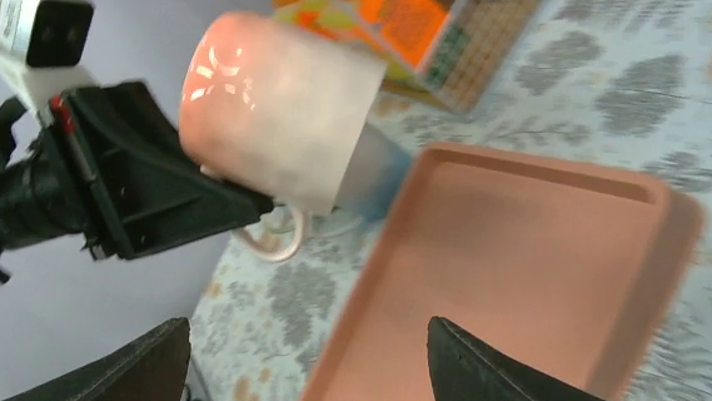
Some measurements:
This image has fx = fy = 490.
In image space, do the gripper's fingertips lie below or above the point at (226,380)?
In the picture, the gripper's fingertips are above the point at (226,380).
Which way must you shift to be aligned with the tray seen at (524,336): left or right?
I'd say right.
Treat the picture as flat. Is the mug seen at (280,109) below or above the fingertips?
The mug seen at (280,109) appears above the fingertips in the picture.
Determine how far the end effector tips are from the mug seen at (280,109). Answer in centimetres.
About 12.1 cm straight-line.
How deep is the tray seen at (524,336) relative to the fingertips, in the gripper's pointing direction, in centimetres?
9.8 cm or so.
